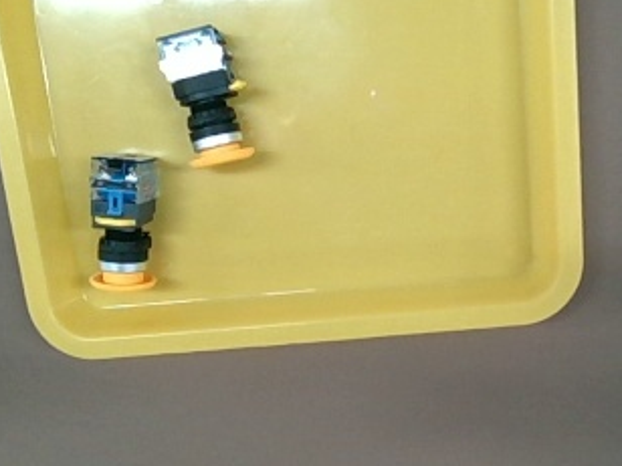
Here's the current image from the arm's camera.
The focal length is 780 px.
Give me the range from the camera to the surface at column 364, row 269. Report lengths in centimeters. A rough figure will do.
Roughly 49 centimeters

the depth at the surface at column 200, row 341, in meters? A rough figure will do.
Roughly 0.48 meters

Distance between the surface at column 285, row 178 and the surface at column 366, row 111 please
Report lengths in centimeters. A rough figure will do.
Roughly 6 centimeters

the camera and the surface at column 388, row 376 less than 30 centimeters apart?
Nope

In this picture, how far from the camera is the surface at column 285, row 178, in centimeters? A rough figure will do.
Roughly 48 centimeters

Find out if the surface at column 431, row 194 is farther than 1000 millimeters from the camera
Nope

